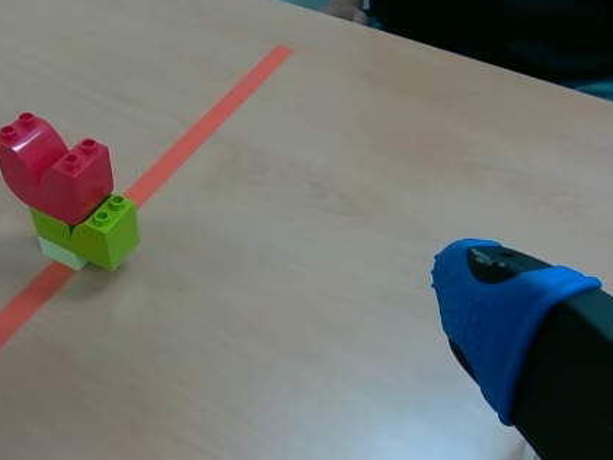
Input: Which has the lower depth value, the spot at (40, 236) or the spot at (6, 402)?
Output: The spot at (6, 402).
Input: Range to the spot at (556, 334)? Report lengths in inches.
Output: Approximately 3 inches.
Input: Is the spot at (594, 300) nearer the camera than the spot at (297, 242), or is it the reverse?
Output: The spot at (594, 300).
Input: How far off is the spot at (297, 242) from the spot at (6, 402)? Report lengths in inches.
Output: Approximately 9 inches.
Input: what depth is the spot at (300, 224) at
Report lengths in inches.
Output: Approximately 18 inches.
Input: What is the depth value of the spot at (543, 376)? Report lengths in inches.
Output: Approximately 4 inches.
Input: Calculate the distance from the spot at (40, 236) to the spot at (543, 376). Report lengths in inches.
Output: Approximately 14 inches.
